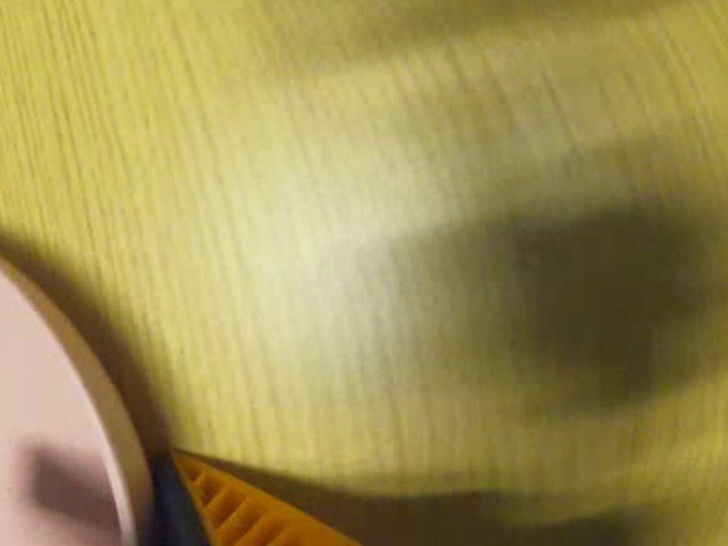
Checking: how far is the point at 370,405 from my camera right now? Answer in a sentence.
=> The point at 370,405 sits 129mm from the camera.
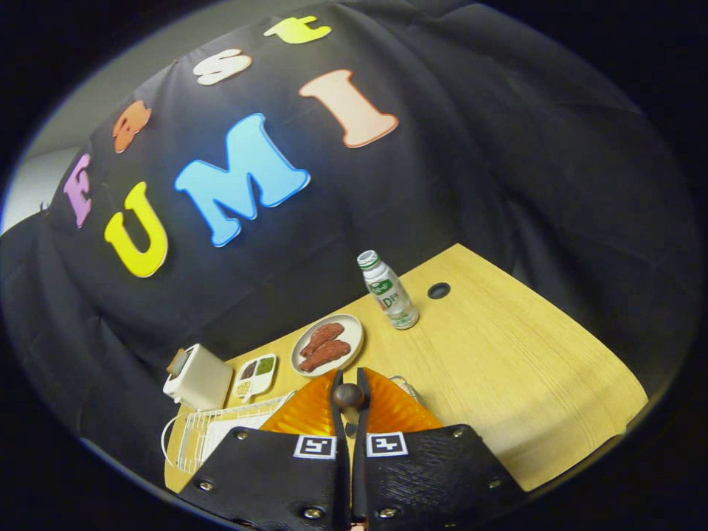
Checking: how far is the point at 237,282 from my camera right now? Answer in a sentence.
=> The point at 237,282 sits 647mm from the camera.
